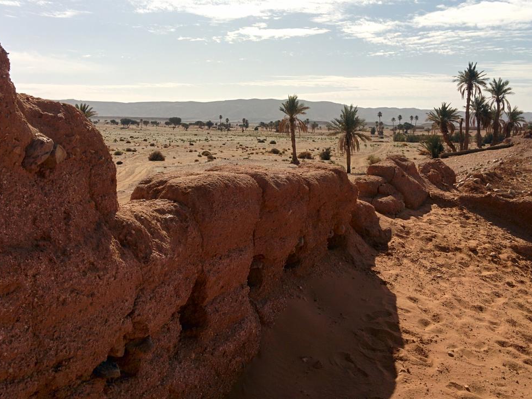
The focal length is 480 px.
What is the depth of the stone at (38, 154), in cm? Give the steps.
Endpoints: (48, 137), (24, 168)
Physical size ≈ 27.3 cm
Size in the image = √((48 − 24)² + (168 − 137)²) = 39 px
Distance from the camera = focal length × physical size ÷ size in the image = 480 × 27.3 ÷ 39 = 336.0 cm
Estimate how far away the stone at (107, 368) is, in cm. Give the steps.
Endpoints: (93, 371), (121, 371)
Physical size ≈ 20.7 cm
Size in the image = 121 − 93 = 28 px
Distance from the camera = focal length × physical size ÷ size in the image = 480 × 20.7 ÷ 28 = 354.9 cm
